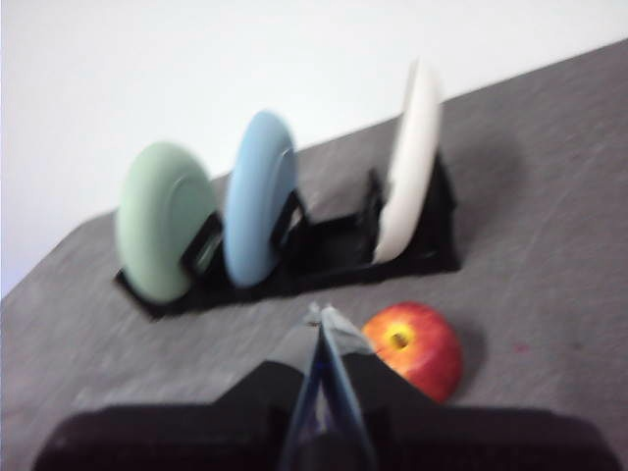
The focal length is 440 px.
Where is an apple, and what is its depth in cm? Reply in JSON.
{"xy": [417, 346], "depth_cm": 29.7}
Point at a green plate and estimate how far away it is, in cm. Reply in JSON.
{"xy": [162, 221], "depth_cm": 47.1}
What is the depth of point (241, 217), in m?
0.40
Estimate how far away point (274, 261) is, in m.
0.48
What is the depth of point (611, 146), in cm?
47.0
